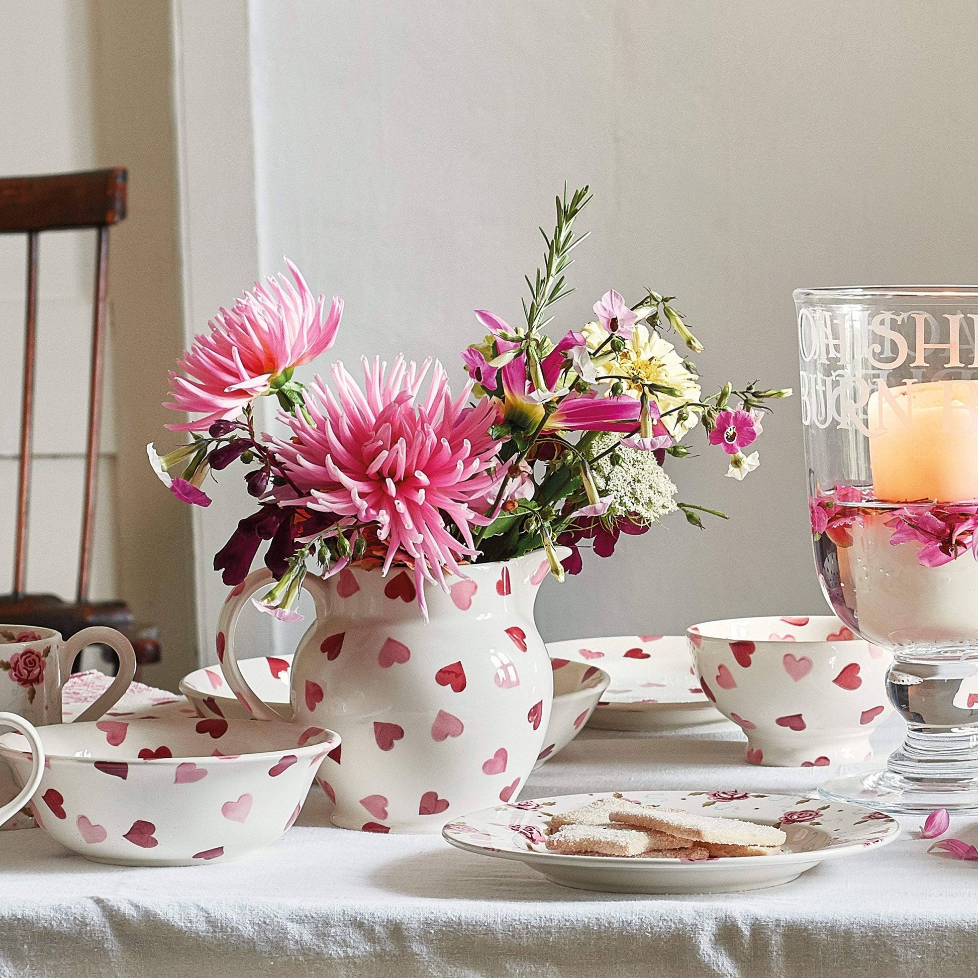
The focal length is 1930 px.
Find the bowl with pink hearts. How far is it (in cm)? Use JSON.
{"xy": [794, 686], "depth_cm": 110.9}
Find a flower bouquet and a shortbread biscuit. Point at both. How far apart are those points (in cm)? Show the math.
Flower bouquet: at (441, 446), depth: about 94.0 cm
Shortbread biscuit: at (696, 826), depth: about 90.1 cm
Gap across the image: about 21.5 cm
Depth gap = 94.0 - 90.1 = 3.9 cm
Total distance = sqrt(gap across the image^2 + depth gap^2) = sqrt(21.5^2 + 3.9^2) = 21.9 cm
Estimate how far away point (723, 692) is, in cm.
113.0
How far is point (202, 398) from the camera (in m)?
0.959
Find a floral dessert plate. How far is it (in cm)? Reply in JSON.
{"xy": [650, 873], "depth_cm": 87.4}
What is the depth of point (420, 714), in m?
0.987
